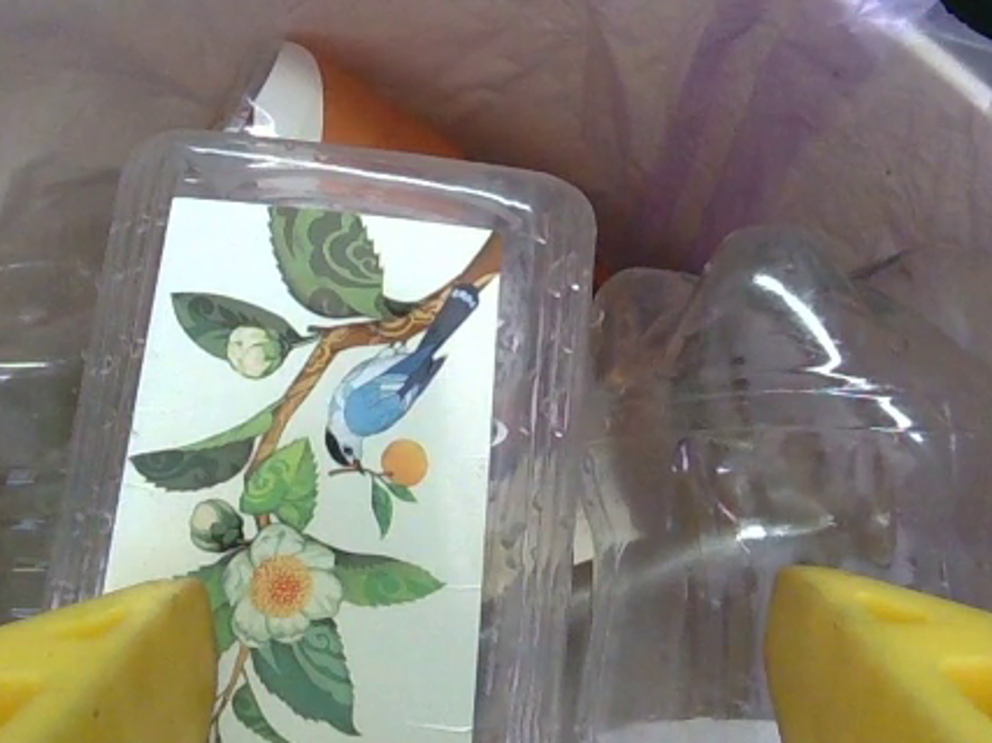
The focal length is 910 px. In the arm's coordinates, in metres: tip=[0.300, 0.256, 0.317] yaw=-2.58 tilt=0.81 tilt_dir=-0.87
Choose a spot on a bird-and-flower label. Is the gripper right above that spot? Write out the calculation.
Bird-and-flower label: at (307, 472)
Going straight down, the gripper lands at: (494, 618)
Gap right in the picture: about -0.018 m
Gap up in the picture: about 0.014 m
Picture right, in the arm's axes = (cos(yaw), sin(yaw)) = (cos(-2.58), sin(-2.58)) = (-0.846, -0.533)
Picture up, in the arm's axes = (-sin(yaw), cos(yaw)) = (0.533, -0.846)
Move = gap right * picture right + gap up * picture up = -0.018 * (-0.846, -0.533) + 0.014 * (0.533, -0.846) = (0.023, -0.002) m
Target = tip + move = (0.300, 0.256) + (0.023, -0.002) = (0.323, 0.254) m
Distance to move = sqrt(0.023^2 + (-0.002)^2) = 0.023 m
Lined up (within 0.02 m)? 0.023 >= 0.02, so no
